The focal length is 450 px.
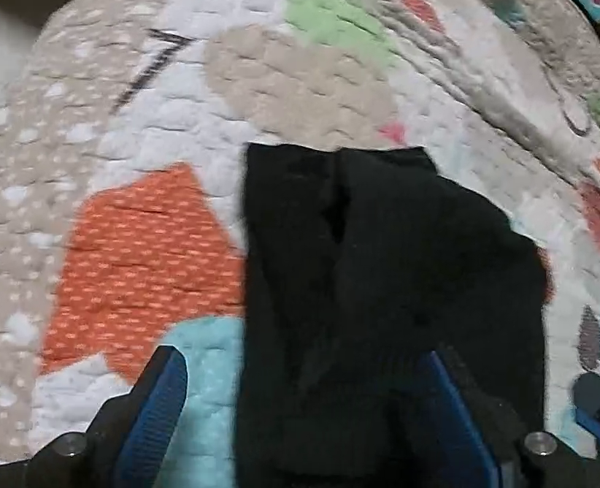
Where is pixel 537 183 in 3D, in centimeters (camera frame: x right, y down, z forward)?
(22.9, -5.7, 38.7)

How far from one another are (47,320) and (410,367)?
0.14m

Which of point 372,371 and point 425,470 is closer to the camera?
point 425,470

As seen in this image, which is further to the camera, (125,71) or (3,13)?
(3,13)

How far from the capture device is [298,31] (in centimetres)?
25.8

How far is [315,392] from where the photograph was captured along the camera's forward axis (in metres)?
0.16

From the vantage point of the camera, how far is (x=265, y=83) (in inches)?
9.05

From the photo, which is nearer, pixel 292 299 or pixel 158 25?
pixel 292 299

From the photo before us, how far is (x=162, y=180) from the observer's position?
186mm

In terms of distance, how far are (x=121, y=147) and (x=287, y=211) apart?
79mm

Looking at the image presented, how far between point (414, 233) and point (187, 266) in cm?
9.8

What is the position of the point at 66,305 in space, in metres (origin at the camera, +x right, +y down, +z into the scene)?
(-0.088, 0.024, 0.152)

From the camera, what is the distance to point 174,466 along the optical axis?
14.9cm

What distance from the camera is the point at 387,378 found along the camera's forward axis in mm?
166

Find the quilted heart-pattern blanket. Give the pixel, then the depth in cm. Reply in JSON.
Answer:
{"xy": [132, 255], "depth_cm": 17.0}

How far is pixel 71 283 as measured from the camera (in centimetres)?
15.7

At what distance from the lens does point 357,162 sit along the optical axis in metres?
0.20

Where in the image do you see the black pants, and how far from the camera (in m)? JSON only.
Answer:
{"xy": [380, 327], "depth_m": 0.176}

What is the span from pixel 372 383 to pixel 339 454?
0.103 feet
